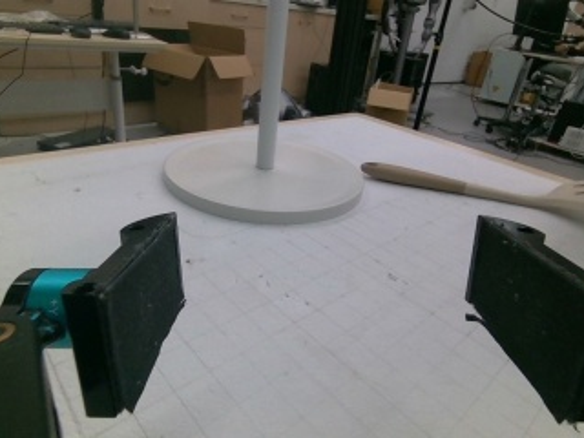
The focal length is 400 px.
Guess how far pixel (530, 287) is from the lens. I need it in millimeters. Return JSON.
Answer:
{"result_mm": 82}
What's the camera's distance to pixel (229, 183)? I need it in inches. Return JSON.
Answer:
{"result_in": 15}
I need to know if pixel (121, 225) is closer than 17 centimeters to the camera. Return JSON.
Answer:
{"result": false}
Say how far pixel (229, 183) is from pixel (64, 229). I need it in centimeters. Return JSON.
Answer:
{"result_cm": 14}
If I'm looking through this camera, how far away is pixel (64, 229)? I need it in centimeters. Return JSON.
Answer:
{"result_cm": 30}
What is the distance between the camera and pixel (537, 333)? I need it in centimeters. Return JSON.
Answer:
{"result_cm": 8}
